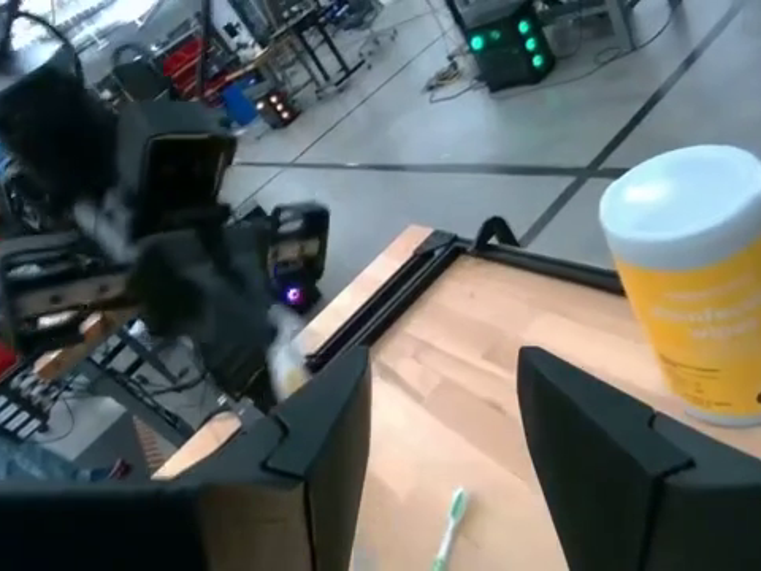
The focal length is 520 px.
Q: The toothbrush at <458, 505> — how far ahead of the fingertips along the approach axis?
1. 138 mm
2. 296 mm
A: 2
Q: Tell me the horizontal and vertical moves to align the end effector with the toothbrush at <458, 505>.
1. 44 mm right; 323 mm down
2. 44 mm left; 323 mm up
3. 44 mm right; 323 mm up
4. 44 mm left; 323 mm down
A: 1
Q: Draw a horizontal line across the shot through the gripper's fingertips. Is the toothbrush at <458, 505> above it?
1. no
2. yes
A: 1
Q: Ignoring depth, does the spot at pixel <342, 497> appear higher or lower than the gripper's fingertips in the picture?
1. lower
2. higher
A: 1
